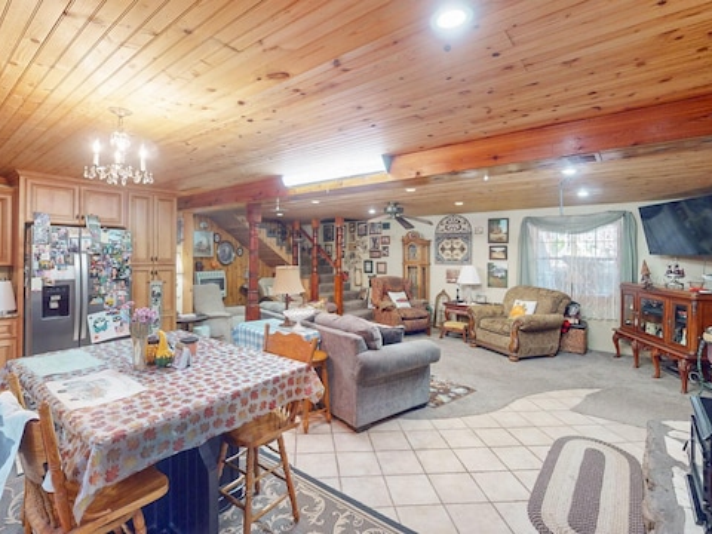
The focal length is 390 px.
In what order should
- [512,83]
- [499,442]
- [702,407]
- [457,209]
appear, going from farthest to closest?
[457,209] → [499,442] → [702,407] → [512,83]

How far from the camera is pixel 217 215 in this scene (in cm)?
781

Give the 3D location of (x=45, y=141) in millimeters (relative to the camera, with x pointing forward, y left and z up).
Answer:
(2532, 2147, 863)

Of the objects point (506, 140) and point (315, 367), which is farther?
point (315, 367)

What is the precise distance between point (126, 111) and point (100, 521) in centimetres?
191

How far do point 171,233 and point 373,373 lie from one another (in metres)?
3.02

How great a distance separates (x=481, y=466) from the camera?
9.04 feet

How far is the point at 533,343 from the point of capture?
5.50 meters

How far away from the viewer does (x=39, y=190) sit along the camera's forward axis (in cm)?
349

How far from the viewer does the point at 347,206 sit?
619cm

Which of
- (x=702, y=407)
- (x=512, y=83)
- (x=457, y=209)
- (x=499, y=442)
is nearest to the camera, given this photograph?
(x=512, y=83)

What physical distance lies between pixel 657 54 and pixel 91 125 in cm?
280

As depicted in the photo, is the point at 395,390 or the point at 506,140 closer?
the point at 506,140

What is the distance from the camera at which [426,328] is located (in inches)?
278

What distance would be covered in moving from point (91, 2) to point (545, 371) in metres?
5.43

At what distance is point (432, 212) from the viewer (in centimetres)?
703

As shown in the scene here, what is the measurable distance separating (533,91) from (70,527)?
2600mm

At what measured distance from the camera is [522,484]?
2564mm

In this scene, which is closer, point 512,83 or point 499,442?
point 512,83

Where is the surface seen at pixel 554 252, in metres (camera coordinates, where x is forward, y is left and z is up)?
(6.39, -3.13, 0.22)

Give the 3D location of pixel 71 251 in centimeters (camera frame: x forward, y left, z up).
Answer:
(354, 273, 15)

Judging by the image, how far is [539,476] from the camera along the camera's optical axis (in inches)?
104

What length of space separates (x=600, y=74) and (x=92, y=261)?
422cm
